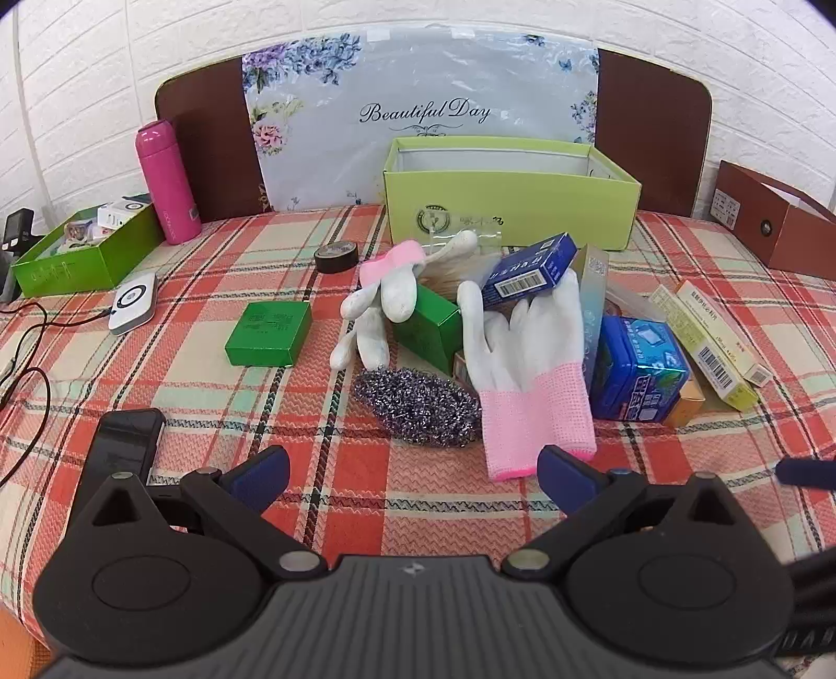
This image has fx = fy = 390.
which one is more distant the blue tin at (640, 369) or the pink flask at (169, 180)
pink flask

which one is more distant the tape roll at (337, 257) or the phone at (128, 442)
tape roll

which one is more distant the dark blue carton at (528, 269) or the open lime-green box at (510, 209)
open lime-green box

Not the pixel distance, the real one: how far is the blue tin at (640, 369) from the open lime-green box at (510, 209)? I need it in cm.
23.6

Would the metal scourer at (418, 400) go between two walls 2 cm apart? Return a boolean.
False

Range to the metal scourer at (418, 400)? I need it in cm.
22.7

